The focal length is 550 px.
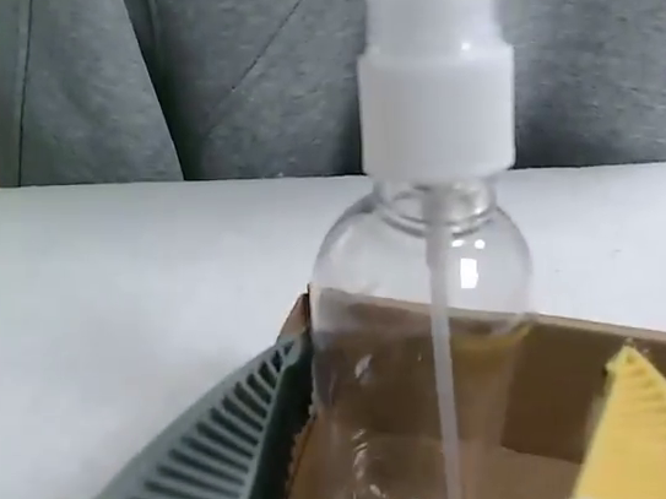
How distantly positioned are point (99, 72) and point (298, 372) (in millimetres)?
301

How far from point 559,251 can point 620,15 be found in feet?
0.543

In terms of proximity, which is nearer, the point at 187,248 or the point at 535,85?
the point at 187,248

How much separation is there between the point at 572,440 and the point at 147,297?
165 millimetres

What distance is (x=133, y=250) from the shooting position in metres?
0.254

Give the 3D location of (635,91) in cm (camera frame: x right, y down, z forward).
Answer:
(19.0, -9.9, 34.1)

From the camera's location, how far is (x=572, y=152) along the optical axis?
354 mm

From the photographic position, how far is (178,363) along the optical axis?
0.663ft

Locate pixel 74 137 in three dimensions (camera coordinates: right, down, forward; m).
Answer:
(-0.167, -0.072, 0.365)

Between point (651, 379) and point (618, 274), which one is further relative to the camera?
point (618, 274)

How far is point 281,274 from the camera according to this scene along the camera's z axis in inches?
9.40

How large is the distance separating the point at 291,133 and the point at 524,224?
0.535ft

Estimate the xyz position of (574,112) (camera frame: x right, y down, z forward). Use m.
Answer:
(0.154, -0.087, 0.346)

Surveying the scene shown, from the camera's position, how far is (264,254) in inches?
9.82

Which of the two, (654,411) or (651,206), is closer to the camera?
(654,411)

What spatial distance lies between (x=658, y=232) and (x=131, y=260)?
0.796 ft

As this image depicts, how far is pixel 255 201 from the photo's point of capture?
28.3 centimetres

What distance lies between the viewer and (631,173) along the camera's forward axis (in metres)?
0.298

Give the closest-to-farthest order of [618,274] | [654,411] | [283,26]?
[654,411] → [618,274] → [283,26]

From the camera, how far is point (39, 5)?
318 millimetres

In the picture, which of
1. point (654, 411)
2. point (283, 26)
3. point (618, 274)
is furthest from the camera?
point (283, 26)

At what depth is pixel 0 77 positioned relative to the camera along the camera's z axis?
0.348m

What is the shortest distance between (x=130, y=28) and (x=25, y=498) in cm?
26.3
